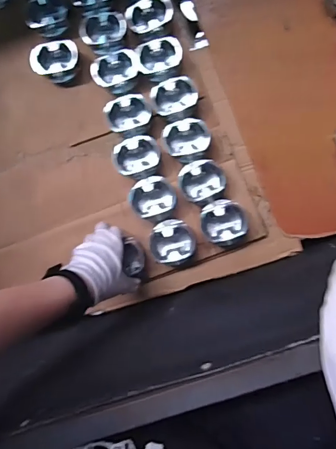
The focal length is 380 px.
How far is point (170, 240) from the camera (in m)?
0.626
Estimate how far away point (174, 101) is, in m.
0.651
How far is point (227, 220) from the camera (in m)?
0.619
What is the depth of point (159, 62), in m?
0.659
